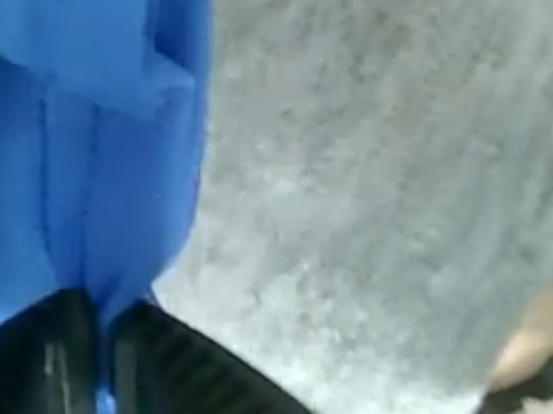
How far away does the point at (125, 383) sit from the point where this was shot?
Around 11.9 cm.
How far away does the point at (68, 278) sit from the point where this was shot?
Around 12.8 cm.
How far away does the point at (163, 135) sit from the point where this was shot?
Around 11.8 cm.
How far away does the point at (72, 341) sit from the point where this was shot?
Around 11.9 cm.
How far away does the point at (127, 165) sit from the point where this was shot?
Around 12.0 cm.
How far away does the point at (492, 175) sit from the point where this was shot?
Around 16.6 cm.
